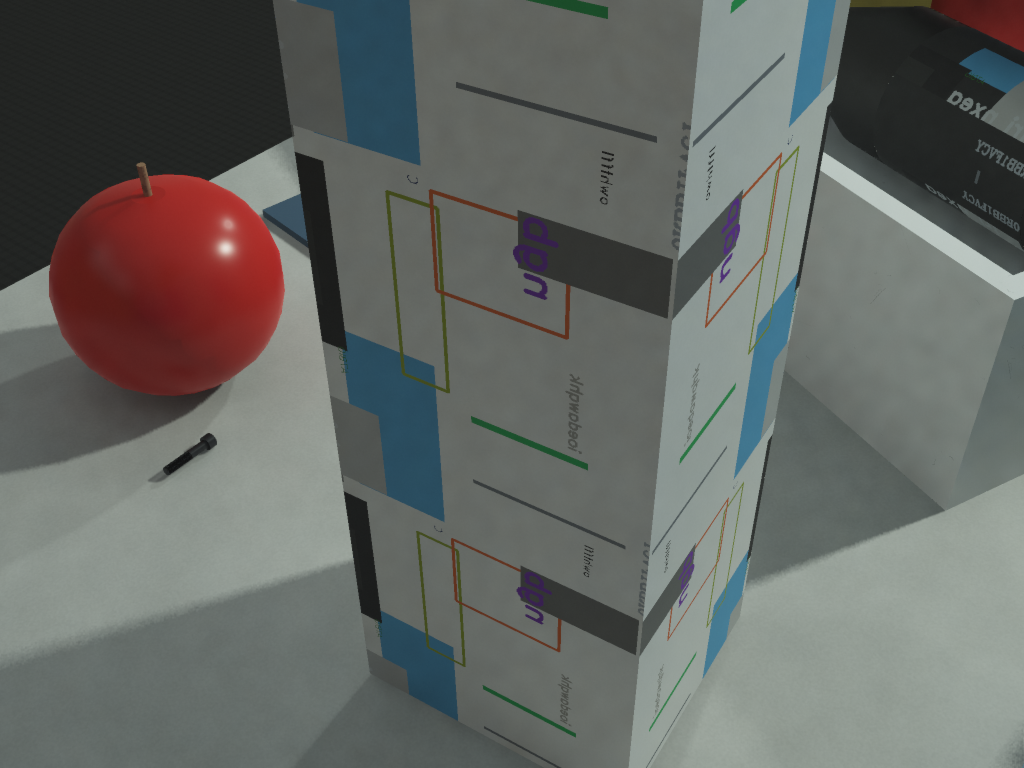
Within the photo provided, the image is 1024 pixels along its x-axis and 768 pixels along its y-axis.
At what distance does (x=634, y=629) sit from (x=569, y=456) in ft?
0.14

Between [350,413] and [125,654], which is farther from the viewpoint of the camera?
[125,654]

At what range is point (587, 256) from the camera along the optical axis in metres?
0.18

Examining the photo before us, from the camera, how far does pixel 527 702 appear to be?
0.860 feet

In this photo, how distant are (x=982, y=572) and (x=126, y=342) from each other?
25.1 cm

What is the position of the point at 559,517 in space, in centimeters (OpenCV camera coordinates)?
(0.9, 2.5, 21.8)

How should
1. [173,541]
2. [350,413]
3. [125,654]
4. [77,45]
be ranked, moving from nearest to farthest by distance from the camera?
[350,413], [125,654], [173,541], [77,45]

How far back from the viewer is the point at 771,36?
17.2 cm

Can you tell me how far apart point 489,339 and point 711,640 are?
12.3cm

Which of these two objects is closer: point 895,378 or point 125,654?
point 125,654

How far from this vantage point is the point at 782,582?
1.044ft

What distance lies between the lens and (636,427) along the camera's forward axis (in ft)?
0.64

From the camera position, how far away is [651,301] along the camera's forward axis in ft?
0.58

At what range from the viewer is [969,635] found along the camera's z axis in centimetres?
30.4

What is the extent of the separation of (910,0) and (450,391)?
0.40 m

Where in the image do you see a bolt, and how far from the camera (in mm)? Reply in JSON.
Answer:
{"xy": [191, 453], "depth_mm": 355}

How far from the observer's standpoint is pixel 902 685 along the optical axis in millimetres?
292

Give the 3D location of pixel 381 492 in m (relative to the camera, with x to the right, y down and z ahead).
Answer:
(-0.027, 0.023, 0.246)
